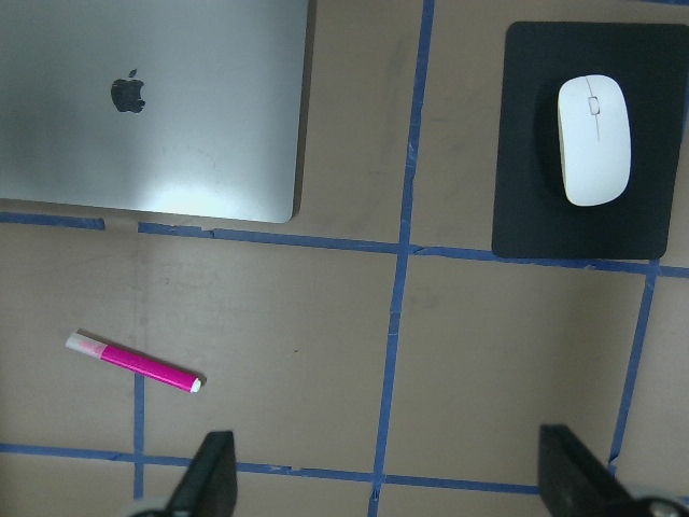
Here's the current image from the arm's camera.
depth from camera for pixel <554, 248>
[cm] about 45.9 cm
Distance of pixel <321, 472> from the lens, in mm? about 505 mm
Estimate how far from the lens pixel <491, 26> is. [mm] about 423 mm
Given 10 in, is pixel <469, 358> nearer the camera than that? no
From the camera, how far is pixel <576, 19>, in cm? about 42.3 cm
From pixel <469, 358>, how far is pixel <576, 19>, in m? about 0.315 m
